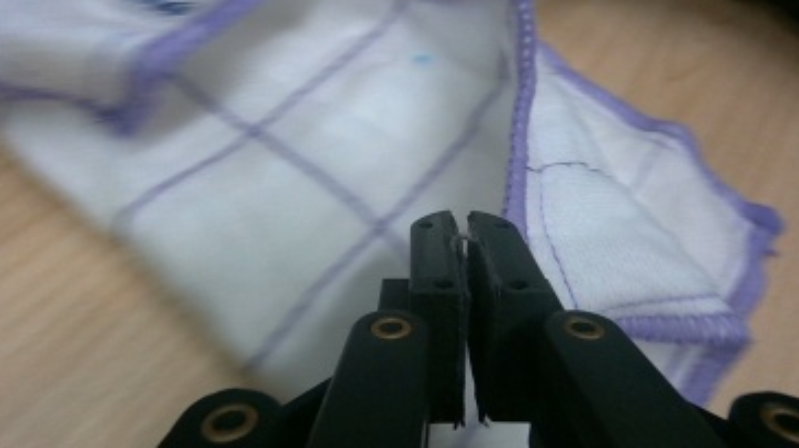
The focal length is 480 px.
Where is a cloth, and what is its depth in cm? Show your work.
Location: (374, 104)
Edges: (52, 184), (726, 188)
Apparent span = sqrt((726 - 52)**2 + (188 - 184)**2) = 674 px
True span ~ 20.3 cm
Depth = focal length * true span / apparent span = 480 * 20.3 / 674 = 14.5 cm
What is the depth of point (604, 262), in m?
0.119
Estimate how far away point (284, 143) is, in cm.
12.5
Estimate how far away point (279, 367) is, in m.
0.100
